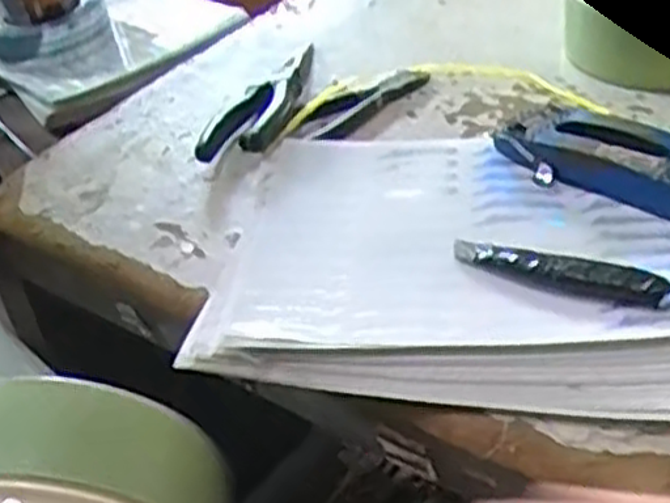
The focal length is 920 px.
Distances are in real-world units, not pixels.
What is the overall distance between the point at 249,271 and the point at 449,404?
134 mm

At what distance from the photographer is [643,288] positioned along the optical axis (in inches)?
17.03

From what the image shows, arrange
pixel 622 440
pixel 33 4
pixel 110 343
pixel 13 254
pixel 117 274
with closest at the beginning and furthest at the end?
1. pixel 622 440
2. pixel 117 274
3. pixel 13 254
4. pixel 110 343
5. pixel 33 4

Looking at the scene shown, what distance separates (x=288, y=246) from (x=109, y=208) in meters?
0.14

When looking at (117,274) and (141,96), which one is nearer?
(117,274)

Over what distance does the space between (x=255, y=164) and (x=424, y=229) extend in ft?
0.44

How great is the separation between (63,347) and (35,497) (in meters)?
0.36

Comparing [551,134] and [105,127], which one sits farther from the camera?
[105,127]

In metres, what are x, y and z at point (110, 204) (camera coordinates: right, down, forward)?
(-0.144, -0.030, 0.581)

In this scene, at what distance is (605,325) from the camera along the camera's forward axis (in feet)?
1.40

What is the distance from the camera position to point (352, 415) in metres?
0.44

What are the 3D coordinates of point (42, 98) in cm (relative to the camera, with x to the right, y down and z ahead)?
(-24.7, -12.9, 76.6)

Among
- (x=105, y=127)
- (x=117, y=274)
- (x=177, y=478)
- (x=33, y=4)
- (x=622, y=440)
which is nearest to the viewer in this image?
(x=622, y=440)

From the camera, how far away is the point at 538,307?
442 millimetres

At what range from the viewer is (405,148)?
0.59 meters

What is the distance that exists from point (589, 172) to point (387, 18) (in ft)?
0.99

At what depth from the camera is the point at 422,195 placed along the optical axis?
530mm

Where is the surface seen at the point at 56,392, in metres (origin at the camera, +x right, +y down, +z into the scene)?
(-0.131, 0.066, 0.426)

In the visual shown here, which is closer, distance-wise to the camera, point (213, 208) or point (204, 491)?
point (204, 491)

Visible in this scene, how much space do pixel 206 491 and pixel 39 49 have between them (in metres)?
0.50

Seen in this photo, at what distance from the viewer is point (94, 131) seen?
65.0 centimetres

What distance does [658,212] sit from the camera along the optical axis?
50.0 cm

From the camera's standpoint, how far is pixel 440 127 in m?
0.62
